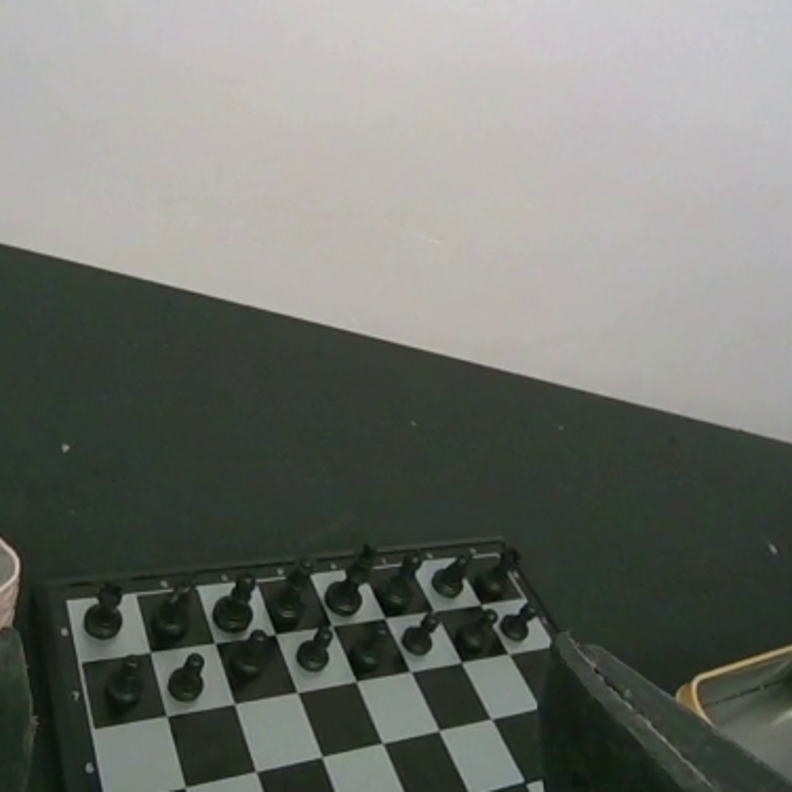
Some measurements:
**Question:** Which way and how far, horizontally and vertically, to line the fingers up with the board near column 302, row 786 in centimeters?
**Answer:** 0 centimeters to the right and 22 centimeters down.

**Question:** How far from the camera would you say the board is in centimeters?
**Answer:** Approx. 35 centimeters.

